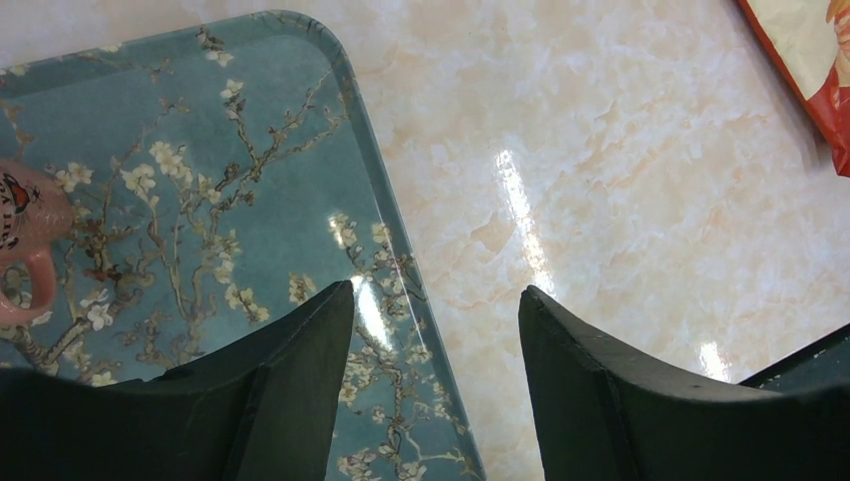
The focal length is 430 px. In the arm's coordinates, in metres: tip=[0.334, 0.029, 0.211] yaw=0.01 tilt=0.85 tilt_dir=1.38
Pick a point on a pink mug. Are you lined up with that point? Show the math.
Pink mug: pixel (24, 242)
Spot straight below the gripper: (378, 256)
Error right in the image: about -0.193 m
Error up in the image: about 0.016 m
Image right, in the arm's axes = (cos(yaw), sin(yaw)) = (cos(0.01), sin(0.01)) = (1.000, 0.010)
Image up, in the arm's axes = (-sin(yaw), cos(yaw)) = (-0.010, 1.000)
Move = error right * image right + error up * image up = -0.193 * (1.000, 0.010) + 0.016 * (-0.010, 1.000) = (-0.193, 0.014) m
New position = tip + move = (0.334, 0.029) + (-0.193, 0.014) = (0.141, 0.043) m
Distance to move = sqrt((-0.193)^2 + 0.014^2) = 0.194 m
Lined up (within 0.02 m)? 0.194 >= 0.02, so no
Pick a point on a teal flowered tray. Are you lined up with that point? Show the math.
Teal flowered tray: pixel (251, 131)
Spot straight below the gripper: (378, 256)
Error right in the image: about -0.090 m
Error up in the image: about 0.091 m
Image right, in the arm's axes = (cos(yaw), sin(yaw)) = (cos(0.01), sin(0.01)) = (1.000, 0.010)
Image up, in the arm's axes = (-sin(yaw), cos(yaw)) = (-0.010, 1.000)
Move = error right * image right + error up * image up = -0.090 * (1.000, 0.010) + 0.091 * (-0.010, 1.000) = (-0.091, 0.090) m
New position = tip + move = (0.334, 0.029) + (-0.091, 0.090) = (0.243, 0.119) m
Distance to move = sqrt((-0.091)^2 + 0.090^2) = 0.128 m
Lined up (within 0.02 m)? 0.128 >= 0.02, so no
